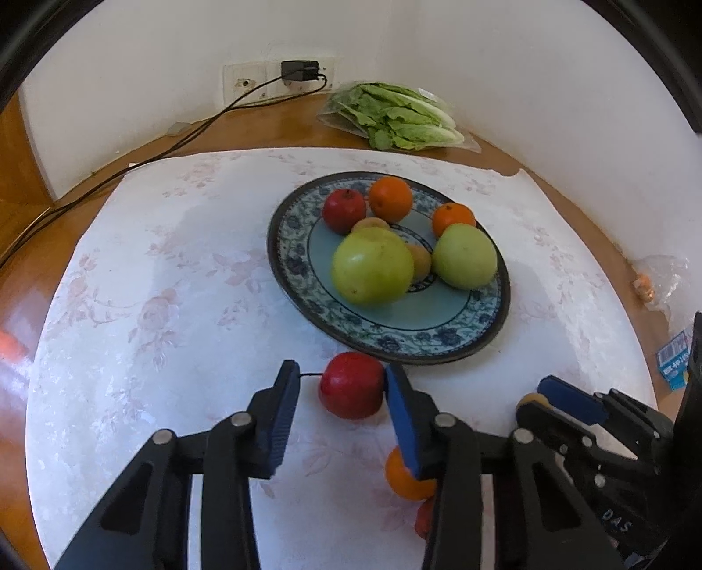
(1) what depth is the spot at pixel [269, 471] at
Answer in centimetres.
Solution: about 6.5 cm
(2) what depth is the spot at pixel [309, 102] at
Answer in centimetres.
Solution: about 42.3 cm
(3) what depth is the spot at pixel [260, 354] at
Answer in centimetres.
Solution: about 13.9 cm
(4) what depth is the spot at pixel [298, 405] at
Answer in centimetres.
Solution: about 12.6 cm
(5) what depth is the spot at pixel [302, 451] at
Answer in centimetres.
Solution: about 11.4 cm
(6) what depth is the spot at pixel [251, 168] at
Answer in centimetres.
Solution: about 24.7 cm
